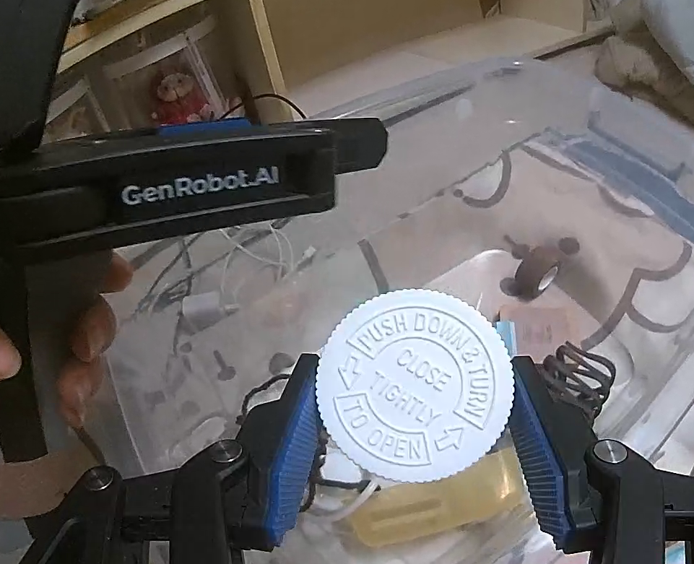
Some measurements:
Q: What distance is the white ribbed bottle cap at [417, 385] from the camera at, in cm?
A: 10.2
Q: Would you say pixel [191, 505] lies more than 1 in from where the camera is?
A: yes
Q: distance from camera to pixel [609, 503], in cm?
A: 6.1
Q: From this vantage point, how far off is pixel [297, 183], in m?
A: 0.100
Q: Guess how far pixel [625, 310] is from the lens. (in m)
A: 0.378
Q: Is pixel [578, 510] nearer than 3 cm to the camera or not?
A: no
